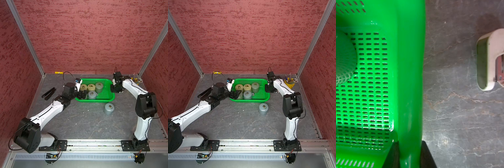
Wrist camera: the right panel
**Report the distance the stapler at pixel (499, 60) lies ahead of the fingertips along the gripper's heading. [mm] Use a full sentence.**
The fingertips would come level with the stapler at pixel (499, 60) after a forward move of 65 millimeters.

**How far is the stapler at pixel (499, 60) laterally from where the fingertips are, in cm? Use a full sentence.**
I need to move sideways to line up with the stapler at pixel (499, 60), and the move is 10.5 centimeters to the right.

